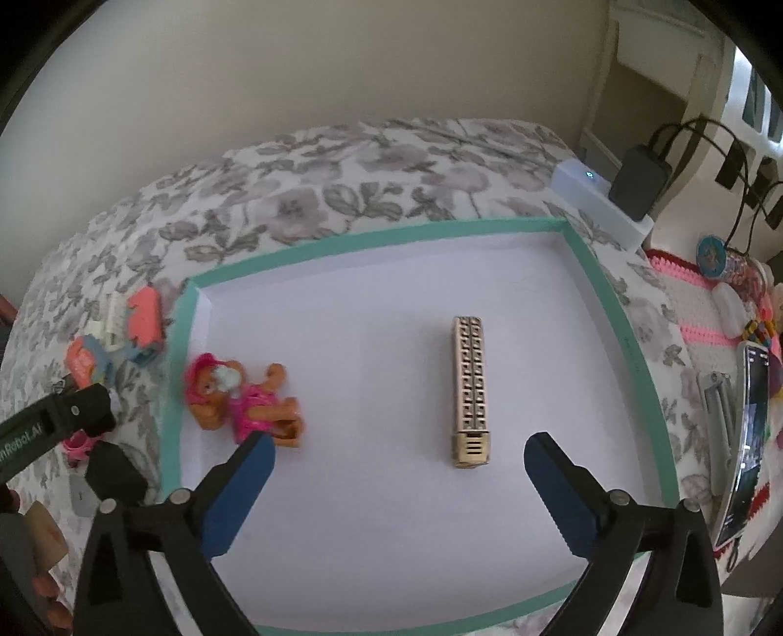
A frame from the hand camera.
Measured from the camera, the farther of the black charger located at 631,183 and the gold patterned bar located at 471,391 is the black charger.
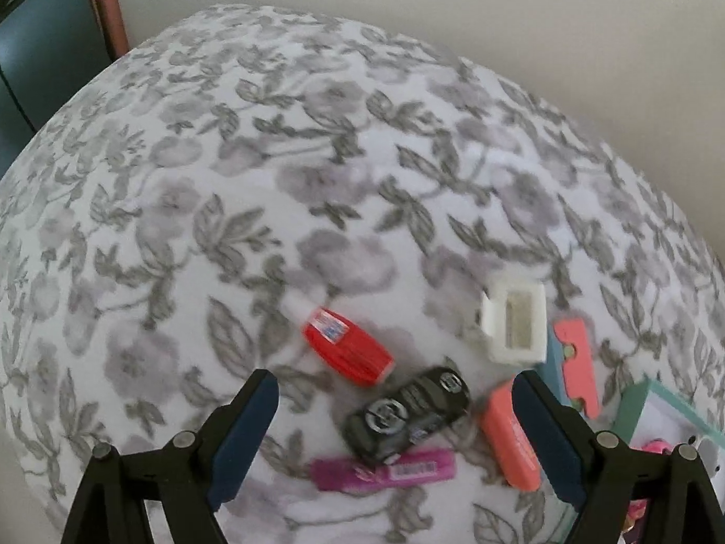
Measured from the camera, the farther of the white clip located at 515,328 and the magenta tube located at 384,472 is the white clip.
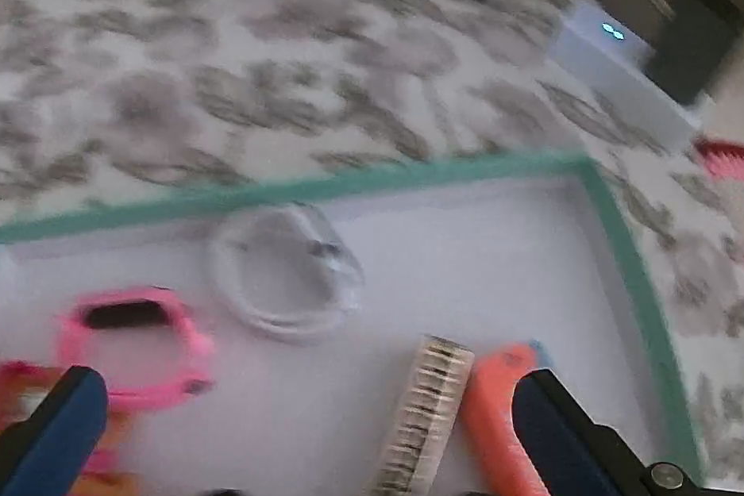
Measured from the camera, the farther of the white power strip located at 622,69 and the orange case located at 499,446 is the white power strip.
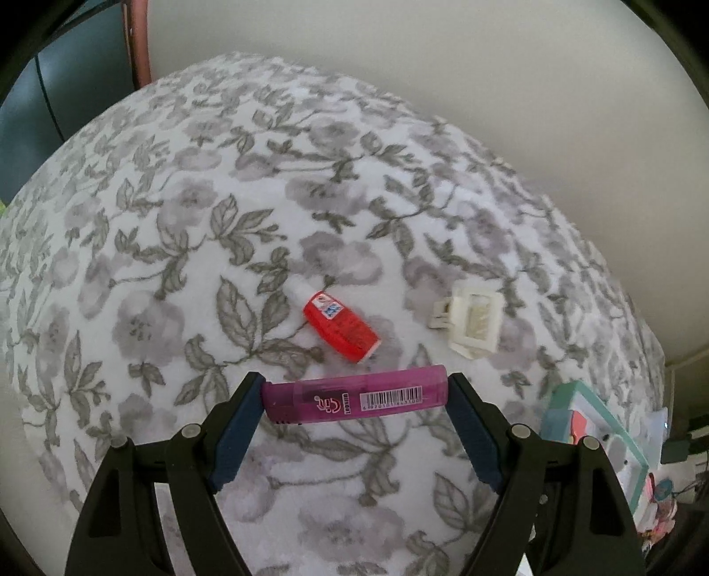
Measured from the camera, the farther of the red glue bottle located at 341,326 and the purple lighter located at 353,400 is the red glue bottle.
